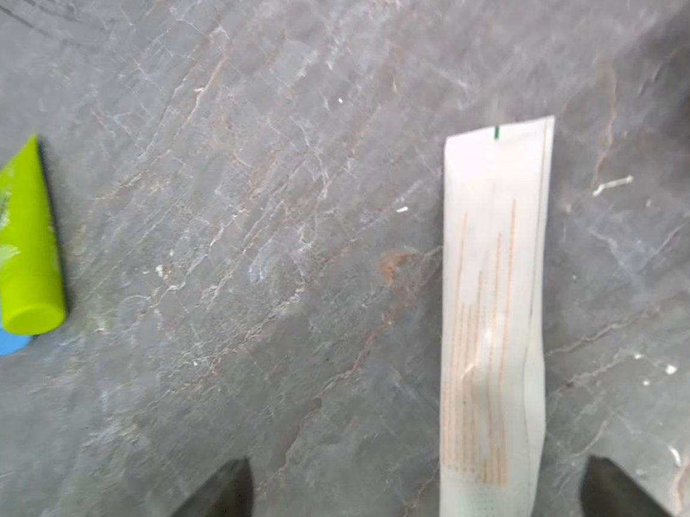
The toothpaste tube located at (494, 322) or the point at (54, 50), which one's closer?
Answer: the toothpaste tube located at (494, 322)
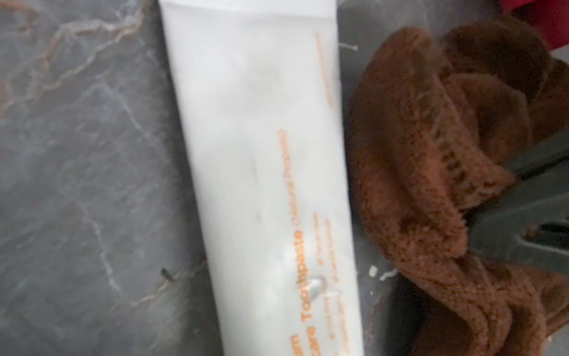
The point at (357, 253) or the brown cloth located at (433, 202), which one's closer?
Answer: the brown cloth located at (433, 202)
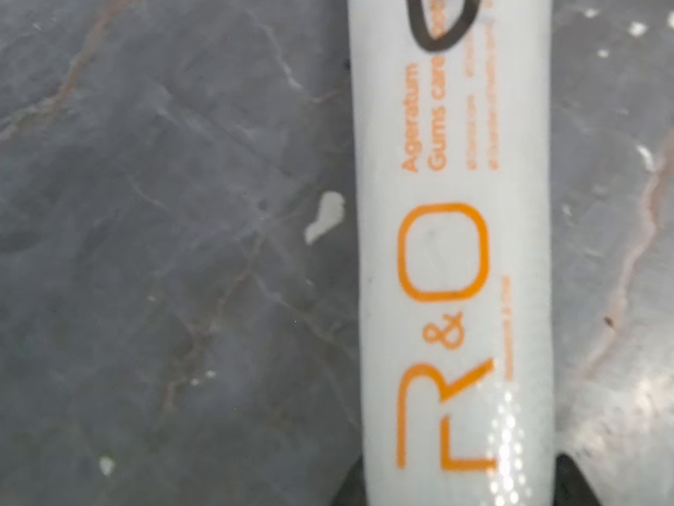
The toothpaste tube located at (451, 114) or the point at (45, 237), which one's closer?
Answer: the toothpaste tube located at (451, 114)
